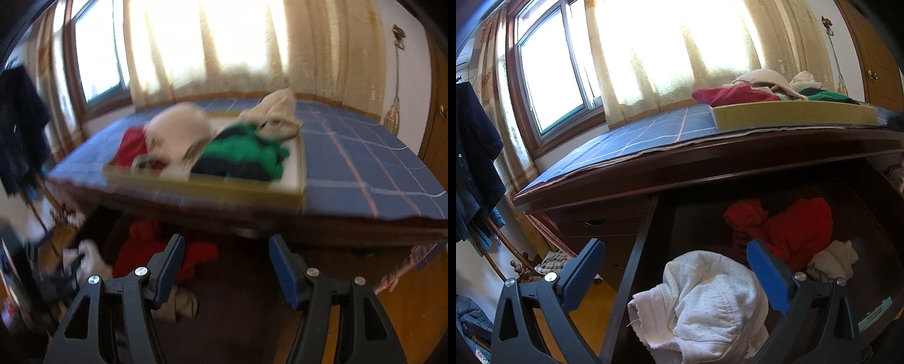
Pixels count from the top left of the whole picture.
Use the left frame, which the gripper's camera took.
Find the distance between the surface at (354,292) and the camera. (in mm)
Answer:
It's 52 millimetres away.
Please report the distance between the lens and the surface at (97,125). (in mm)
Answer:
Depth: 954 millimetres.
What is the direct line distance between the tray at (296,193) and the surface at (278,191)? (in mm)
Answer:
approx 17 millimetres
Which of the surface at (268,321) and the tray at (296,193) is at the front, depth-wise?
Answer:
The tray at (296,193) is closer.
